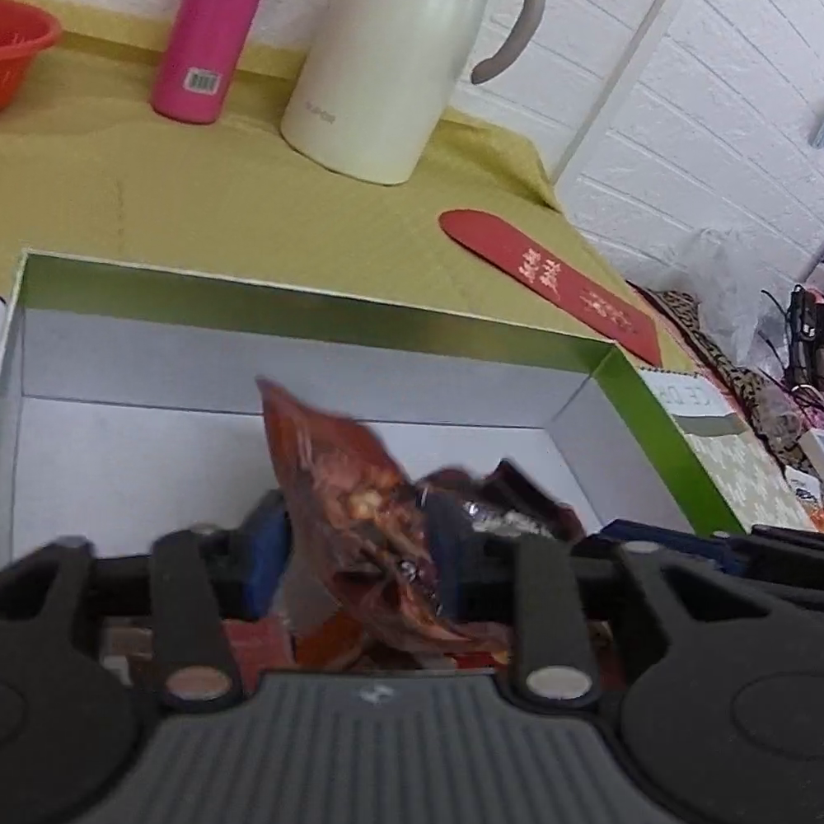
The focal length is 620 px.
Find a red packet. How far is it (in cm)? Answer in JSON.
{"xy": [475, 229], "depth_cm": 53.4}
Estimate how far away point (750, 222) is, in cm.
96.1
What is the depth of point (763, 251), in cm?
104.2
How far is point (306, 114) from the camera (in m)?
0.50
